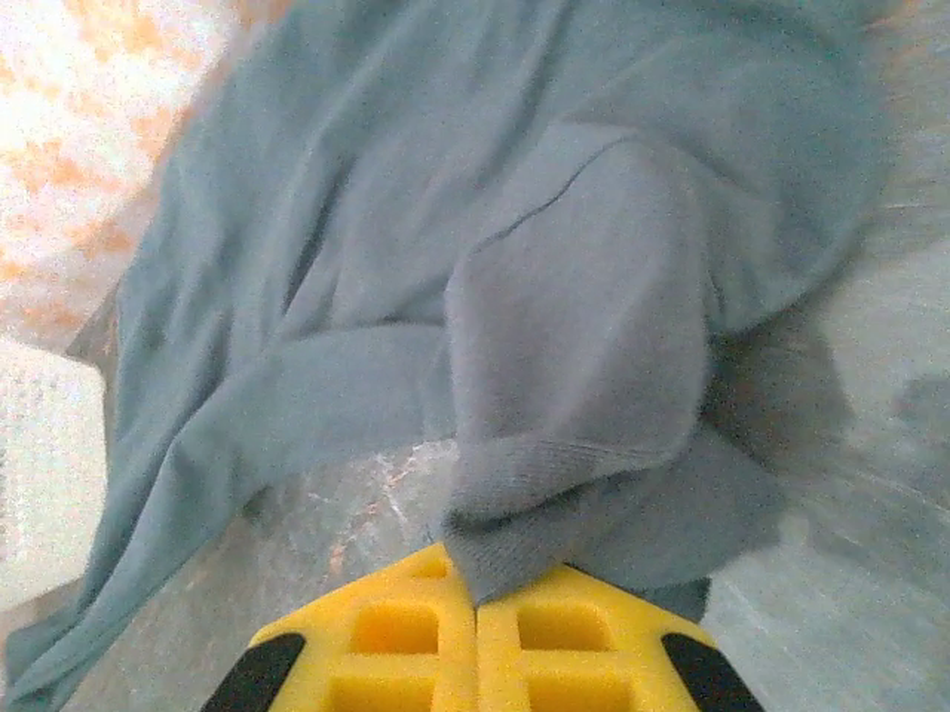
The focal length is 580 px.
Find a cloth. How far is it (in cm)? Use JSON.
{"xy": [302, 318], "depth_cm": 35.2}
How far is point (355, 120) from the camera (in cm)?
33.4
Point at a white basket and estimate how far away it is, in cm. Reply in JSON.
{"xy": [51, 393], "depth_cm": 51.8}
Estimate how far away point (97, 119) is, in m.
0.417
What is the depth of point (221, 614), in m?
0.412
